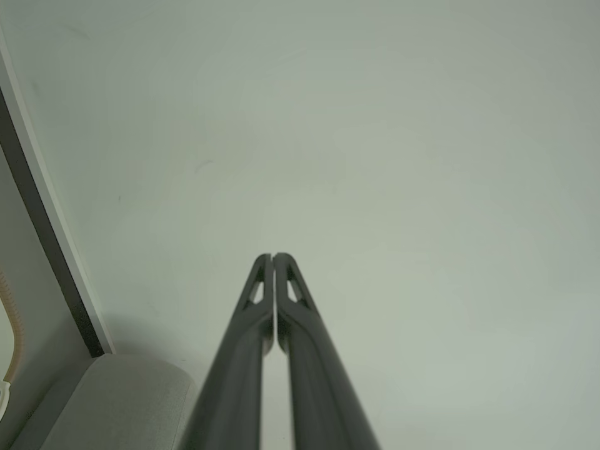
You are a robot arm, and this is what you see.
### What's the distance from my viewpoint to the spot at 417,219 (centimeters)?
64.0 centimeters.

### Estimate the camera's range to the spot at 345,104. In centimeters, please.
52.6 centimeters.

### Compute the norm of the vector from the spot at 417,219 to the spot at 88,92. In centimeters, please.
64.7 centimeters.

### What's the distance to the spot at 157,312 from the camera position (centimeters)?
71.9 centimeters.

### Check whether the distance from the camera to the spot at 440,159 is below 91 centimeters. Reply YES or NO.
YES.

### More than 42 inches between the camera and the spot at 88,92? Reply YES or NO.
NO.

